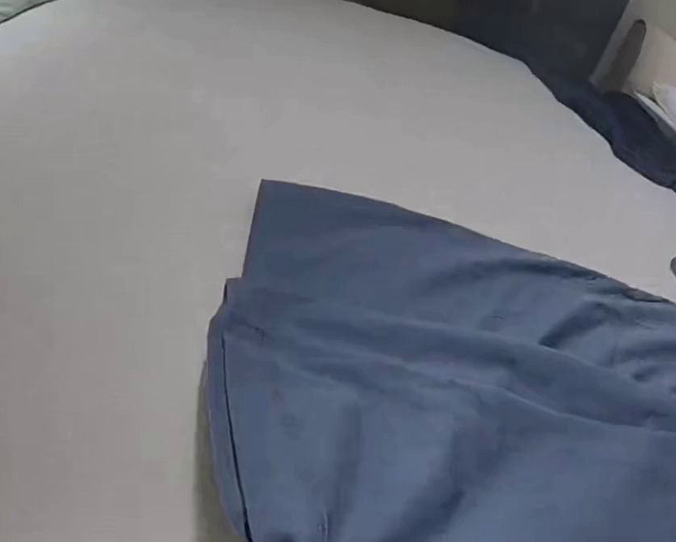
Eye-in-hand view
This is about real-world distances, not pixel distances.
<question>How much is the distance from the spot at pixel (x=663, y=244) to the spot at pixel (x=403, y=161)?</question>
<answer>approx 37.7 cm</answer>
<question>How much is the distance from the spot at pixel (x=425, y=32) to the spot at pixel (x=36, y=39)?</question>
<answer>approx 82.6 cm</answer>
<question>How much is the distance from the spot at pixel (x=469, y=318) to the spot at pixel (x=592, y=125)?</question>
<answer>approx 79.8 cm</answer>
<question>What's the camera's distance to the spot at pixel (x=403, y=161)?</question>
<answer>Maybe 42.6 cm.</answer>
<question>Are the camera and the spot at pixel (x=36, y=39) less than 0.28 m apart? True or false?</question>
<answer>false</answer>
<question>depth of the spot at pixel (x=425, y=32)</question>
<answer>Roughly 102.9 cm.</answer>
